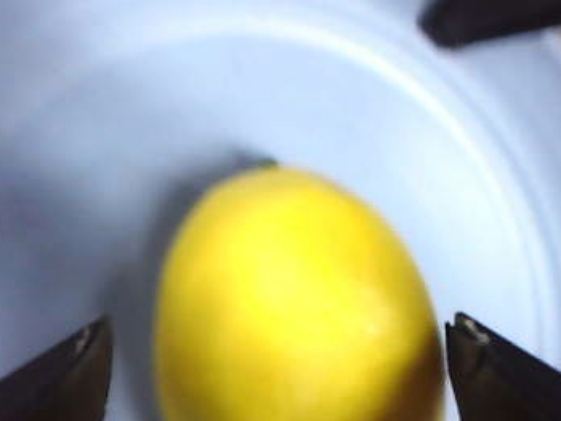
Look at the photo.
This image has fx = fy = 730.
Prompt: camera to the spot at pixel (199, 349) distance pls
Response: 13.1 cm

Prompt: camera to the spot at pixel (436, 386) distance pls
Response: 13.4 cm

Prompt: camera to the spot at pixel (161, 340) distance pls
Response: 14.4 cm

